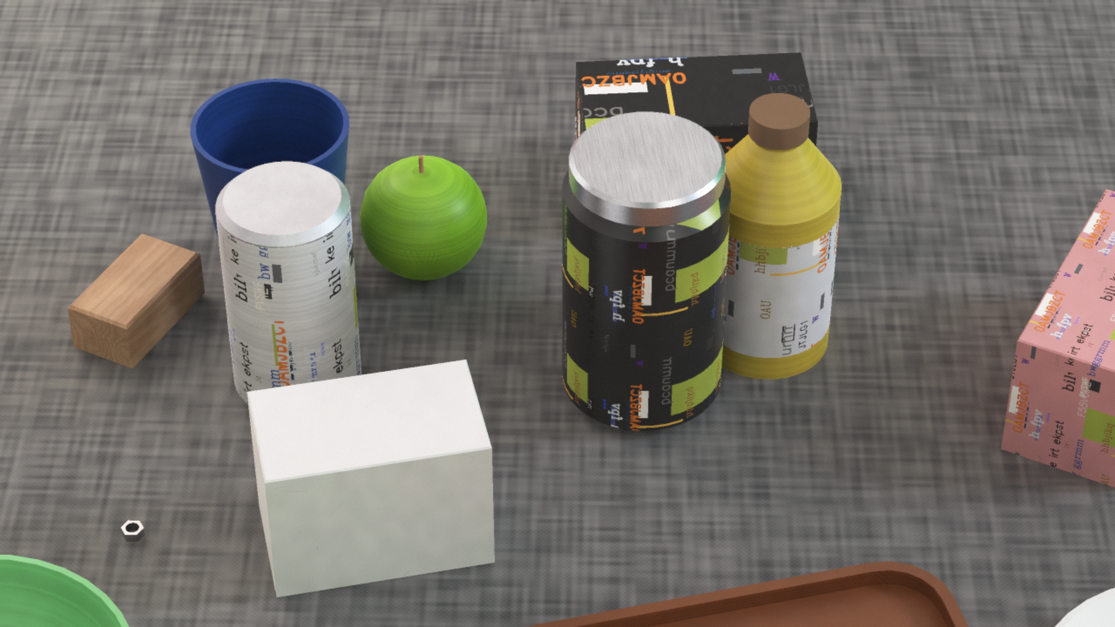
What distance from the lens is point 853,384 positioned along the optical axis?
137.3 centimetres

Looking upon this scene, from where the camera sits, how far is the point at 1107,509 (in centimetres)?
130.4

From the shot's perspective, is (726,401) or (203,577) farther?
(726,401)

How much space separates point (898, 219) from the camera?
147.6 centimetres

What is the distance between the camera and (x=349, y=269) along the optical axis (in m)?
1.313

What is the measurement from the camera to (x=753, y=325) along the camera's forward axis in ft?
4.439

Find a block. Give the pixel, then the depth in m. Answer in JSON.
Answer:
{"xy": [136, 300], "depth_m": 1.378}

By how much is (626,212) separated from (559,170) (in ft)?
0.862

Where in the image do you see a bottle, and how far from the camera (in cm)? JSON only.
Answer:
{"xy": [779, 244], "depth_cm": 131.6}

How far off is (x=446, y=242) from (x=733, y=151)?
0.556 ft

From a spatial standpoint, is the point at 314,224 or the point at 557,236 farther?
the point at 557,236

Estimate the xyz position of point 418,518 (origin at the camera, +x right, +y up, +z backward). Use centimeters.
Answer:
(-6.6, -9.7, -124.5)

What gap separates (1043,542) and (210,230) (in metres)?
0.493

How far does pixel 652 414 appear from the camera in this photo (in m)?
1.331

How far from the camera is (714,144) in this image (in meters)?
1.282

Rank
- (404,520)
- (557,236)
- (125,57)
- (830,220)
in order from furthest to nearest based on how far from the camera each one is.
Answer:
(125,57), (557,236), (830,220), (404,520)

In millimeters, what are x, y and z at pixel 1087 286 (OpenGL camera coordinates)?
(264, 13, -1317)

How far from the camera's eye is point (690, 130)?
50.82 inches

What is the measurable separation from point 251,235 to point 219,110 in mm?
134
